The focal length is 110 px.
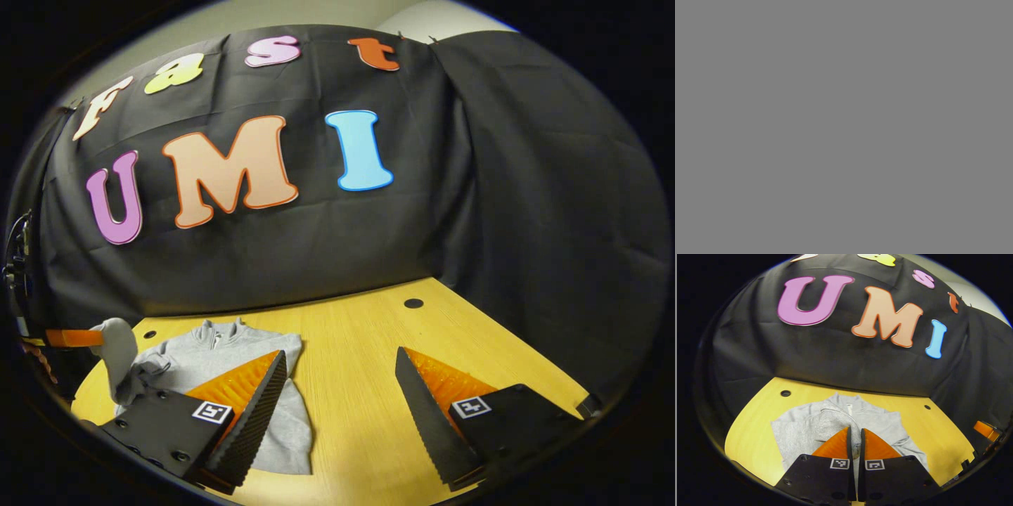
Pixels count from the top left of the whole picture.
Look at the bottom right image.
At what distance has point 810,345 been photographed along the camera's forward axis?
1.516 ft

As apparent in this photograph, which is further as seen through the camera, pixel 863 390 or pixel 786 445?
pixel 863 390

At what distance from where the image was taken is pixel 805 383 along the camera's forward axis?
0.582m

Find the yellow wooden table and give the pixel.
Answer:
[750,429]

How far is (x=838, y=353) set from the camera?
0.490 m

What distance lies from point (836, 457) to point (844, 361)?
0.469 m

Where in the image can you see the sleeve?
(834, 421)

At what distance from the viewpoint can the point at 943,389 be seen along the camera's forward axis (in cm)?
62.5

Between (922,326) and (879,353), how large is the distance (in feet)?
0.991

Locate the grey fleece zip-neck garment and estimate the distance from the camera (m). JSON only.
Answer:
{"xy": [876, 421], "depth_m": 0.397}

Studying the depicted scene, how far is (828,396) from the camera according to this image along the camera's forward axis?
0.525 meters

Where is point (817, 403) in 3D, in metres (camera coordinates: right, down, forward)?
(-0.114, 0.107, 0.433)

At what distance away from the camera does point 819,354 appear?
1.598 ft

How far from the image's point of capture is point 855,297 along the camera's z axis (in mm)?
344

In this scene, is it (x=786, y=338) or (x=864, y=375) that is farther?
(x=864, y=375)

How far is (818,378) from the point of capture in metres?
0.555

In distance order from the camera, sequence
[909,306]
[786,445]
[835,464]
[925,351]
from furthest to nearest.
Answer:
[925,351]
[909,306]
[786,445]
[835,464]

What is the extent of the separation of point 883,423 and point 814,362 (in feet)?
1.400

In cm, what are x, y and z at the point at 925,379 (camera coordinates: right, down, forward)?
(51.4, -0.4, 58.0)

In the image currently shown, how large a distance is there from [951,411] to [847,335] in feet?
3.114
